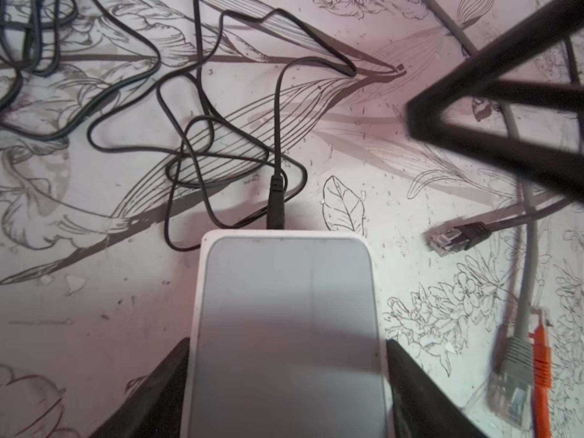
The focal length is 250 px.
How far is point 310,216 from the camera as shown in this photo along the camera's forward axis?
13.9 centimetres

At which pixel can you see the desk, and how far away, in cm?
(64, 322), 9.3 cm

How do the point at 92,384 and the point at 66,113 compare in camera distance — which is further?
the point at 66,113

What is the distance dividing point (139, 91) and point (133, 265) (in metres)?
0.086

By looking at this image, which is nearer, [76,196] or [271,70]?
[76,196]

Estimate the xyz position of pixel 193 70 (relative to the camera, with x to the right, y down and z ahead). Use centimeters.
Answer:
(-5.7, -8.1, 14.1)

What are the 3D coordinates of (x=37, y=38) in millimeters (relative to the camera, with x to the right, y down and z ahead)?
(-126, -84, 116)

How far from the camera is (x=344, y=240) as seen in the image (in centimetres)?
10.1

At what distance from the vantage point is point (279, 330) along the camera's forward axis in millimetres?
89

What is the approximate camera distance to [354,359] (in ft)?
0.288

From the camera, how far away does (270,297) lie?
92 millimetres

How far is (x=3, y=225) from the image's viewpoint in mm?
94

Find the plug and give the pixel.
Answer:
[275, 206]

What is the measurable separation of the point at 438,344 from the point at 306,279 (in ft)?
0.335

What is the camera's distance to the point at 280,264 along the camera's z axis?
0.096 meters

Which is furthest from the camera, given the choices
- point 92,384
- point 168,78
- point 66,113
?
point 168,78

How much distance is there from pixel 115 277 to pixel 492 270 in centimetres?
22.4

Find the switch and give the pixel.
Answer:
(286, 288)

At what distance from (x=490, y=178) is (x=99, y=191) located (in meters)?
0.264

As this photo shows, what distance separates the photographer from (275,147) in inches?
5.65
